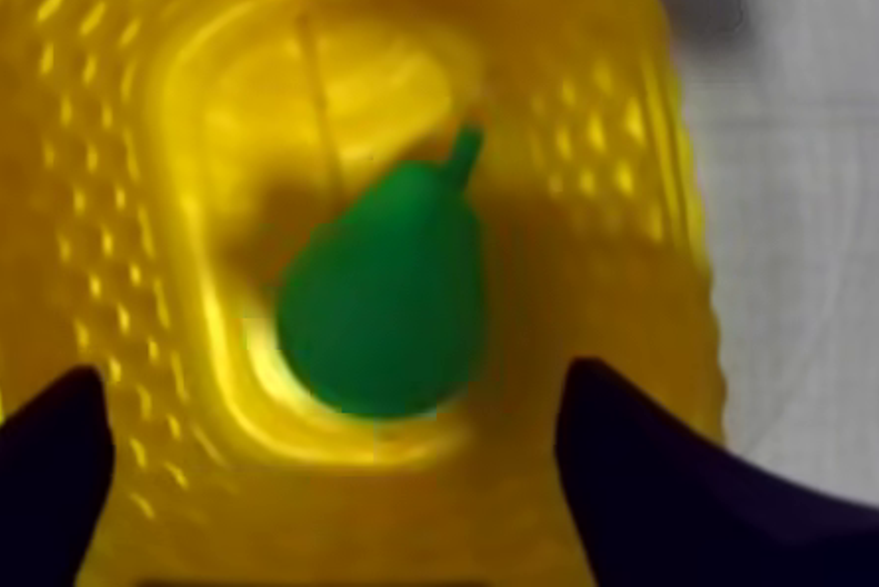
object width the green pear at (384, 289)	7.0 cm
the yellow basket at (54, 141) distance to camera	21.8 cm
